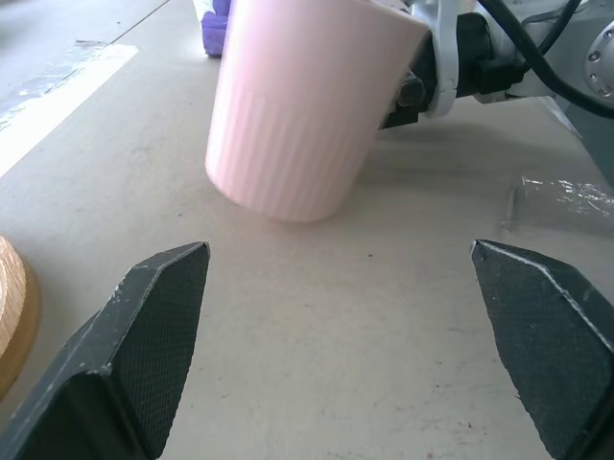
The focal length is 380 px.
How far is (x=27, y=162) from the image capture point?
0.716 ft

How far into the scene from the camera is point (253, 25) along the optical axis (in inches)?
5.25

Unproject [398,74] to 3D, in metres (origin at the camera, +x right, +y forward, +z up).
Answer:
(0.036, 0.147, 0.061)

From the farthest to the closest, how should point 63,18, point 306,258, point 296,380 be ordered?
point 63,18 > point 306,258 > point 296,380

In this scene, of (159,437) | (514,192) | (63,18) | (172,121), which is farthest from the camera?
(63,18)

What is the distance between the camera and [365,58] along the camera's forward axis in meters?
0.134

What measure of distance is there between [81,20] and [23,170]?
24.3 cm

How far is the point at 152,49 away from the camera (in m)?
0.336

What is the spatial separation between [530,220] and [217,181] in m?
0.167

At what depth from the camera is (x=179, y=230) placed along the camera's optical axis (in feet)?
0.614

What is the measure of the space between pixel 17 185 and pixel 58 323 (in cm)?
10.2

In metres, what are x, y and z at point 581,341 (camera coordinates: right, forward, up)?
(0.045, 0.061, -0.018)

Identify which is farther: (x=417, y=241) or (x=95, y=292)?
(x=417, y=241)

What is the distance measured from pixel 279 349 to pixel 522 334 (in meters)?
0.091

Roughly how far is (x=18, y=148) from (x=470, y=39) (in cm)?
27.1

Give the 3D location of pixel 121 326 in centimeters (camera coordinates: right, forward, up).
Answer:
(-3.0, 6.1, -1.6)

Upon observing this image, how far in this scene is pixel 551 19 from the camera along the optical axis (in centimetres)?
20.0

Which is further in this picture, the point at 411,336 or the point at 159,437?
the point at 411,336

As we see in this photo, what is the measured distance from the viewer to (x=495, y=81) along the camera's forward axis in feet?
0.690

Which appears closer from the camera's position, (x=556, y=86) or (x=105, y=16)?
(x=556, y=86)

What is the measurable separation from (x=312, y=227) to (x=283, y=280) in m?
0.036

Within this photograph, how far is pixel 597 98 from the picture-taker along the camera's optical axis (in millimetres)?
203

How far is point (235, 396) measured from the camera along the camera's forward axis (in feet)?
0.435
